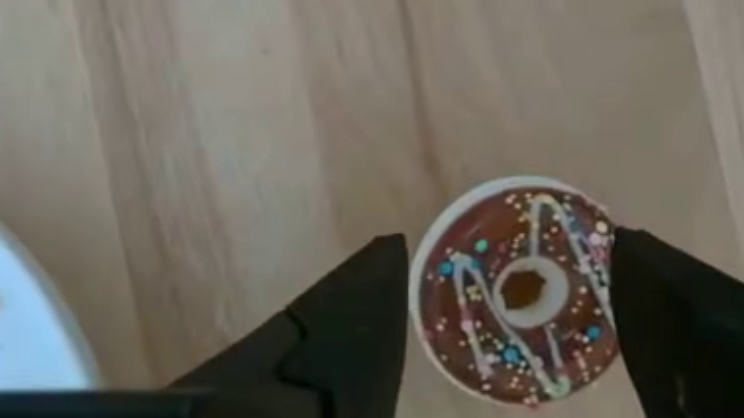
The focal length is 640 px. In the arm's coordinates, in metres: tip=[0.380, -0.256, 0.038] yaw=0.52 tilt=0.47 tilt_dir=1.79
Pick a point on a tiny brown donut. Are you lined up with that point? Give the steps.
Tiny brown donut: at (521, 291)
Spot straight below the gripper: (474, 237)
Error right in the picture ~ 0.010 m
Error up in the picture ~ -0.011 m
Picture right, in the arm's axes = (cos(yaw), sin(yaw)) = (cos(0.52), sin(0.52)) = (0.868, 0.497)
Picture up, in the arm's axes = (-sin(yaw), cos(yaw)) = (-0.497, 0.868)
Move = error right * picture right + error up * picture up = 0.010 * (0.868, 0.497) + (-0.011) * (-0.497, 0.868) = (0.014, -0.005) m
Goal = tip + move = (0.380, -0.256) + (0.014, -0.005) = (0.394, -0.261) m
Distance to move = sqrt(0.014**2 + (-0.005)**2) = 0.015 m
Lined up (within 0.02 m)? 0.015 < 0.02, so yes
